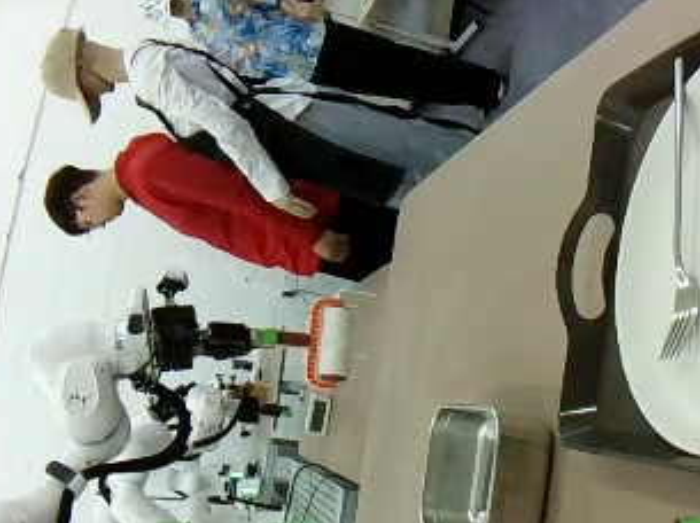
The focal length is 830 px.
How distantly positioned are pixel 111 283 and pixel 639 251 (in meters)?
3.913

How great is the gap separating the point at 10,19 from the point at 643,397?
4.400 meters

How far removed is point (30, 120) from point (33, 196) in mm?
399

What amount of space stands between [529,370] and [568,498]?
156 mm

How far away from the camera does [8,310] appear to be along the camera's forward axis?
4.080 m

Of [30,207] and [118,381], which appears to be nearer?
[118,381]

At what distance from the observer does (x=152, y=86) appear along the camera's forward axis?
85.74 inches

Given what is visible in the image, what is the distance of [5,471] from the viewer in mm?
4030

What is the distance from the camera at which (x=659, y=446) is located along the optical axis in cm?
50.2

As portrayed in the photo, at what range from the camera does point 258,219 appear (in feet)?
7.415

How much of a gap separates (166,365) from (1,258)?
331.0cm

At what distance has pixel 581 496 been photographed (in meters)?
0.606

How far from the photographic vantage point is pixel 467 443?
0.802m

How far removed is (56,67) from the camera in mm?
2336

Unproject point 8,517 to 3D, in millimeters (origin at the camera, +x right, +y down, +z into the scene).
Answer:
(-470, 334, 1029)

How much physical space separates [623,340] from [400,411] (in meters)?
0.619

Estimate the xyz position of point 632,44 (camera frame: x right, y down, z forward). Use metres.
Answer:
(0.236, -0.189, 0.669)

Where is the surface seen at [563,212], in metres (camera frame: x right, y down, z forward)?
(0.195, -0.047, 0.748)

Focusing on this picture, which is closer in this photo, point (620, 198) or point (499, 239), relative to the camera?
point (620, 198)

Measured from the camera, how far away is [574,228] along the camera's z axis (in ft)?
2.115

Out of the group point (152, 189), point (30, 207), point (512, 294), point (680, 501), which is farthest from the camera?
point (30, 207)

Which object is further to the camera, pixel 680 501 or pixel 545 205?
pixel 545 205

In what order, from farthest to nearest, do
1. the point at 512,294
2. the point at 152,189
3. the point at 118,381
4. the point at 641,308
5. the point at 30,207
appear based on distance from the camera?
the point at 30,207
the point at 152,189
the point at 118,381
the point at 512,294
the point at 641,308
